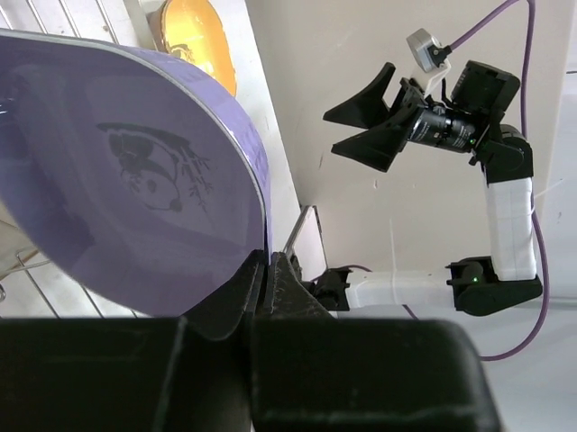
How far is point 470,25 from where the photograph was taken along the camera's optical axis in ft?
2.16

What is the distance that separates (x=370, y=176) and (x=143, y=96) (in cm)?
79.8

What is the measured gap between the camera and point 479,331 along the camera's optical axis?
1148 millimetres

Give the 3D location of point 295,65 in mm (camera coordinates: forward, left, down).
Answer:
(794, -31, -348)

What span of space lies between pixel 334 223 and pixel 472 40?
0.54m

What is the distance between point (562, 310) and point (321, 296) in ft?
2.62

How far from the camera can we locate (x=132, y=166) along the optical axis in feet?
0.60

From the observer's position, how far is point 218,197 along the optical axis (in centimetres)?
17.4

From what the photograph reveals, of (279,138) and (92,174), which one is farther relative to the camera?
(279,138)

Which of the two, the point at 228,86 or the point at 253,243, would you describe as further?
the point at 228,86

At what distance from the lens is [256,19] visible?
0.76m

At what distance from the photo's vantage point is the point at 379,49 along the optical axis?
28.61 inches

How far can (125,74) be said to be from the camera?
142 millimetres

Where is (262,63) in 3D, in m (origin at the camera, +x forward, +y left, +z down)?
(0.810, 0.043, -0.359)

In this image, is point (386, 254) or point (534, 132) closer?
point (534, 132)

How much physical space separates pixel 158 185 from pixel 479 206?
857mm

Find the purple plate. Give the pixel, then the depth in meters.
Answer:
(127, 172), 0.185 meters

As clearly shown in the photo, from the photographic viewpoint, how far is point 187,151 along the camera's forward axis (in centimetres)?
16.5
